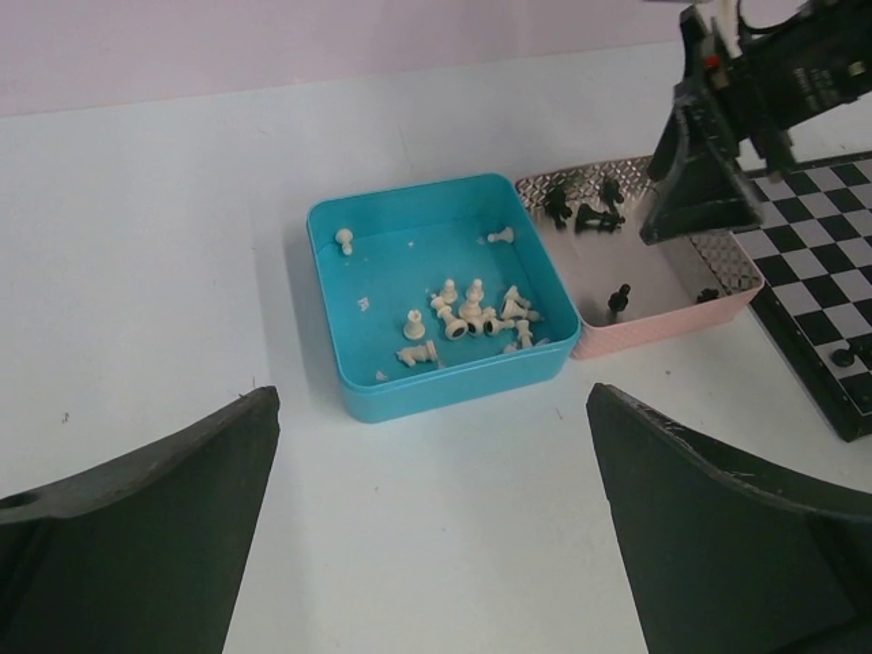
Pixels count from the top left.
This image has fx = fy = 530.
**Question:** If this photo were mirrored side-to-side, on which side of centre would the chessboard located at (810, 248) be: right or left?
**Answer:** left

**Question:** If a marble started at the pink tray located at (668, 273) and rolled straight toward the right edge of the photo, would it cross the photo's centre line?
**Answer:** no

